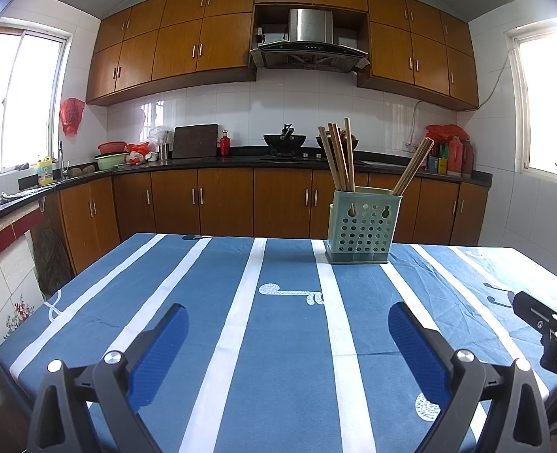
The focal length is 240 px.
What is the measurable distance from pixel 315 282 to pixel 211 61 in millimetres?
1788

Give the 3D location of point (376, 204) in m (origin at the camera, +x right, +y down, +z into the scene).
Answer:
(0.176, -0.041, 0.413)

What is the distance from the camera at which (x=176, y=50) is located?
1412 millimetres

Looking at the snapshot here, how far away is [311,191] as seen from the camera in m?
1.530

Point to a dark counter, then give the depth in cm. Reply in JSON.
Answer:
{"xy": [211, 161], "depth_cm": 154.9}

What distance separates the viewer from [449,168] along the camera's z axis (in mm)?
1648

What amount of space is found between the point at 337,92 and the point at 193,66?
1.199 metres

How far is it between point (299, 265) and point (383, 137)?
1919 mm

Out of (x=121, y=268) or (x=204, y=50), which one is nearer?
(x=121, y=268)

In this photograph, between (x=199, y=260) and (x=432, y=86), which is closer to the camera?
(x=199, y=260)

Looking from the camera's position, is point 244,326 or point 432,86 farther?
point 432,86

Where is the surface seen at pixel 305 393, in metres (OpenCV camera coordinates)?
(0.024, 0.155, 0.186)

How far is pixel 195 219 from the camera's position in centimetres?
161.4

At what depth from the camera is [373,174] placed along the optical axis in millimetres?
1477

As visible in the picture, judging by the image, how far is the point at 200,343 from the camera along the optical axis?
24.5cm

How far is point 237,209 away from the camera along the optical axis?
5.188 feet

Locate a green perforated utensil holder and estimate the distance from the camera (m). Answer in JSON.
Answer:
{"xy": [362, 230], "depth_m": 0.431}

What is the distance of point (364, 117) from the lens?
6.145 feet

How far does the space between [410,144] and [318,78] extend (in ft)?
3.316
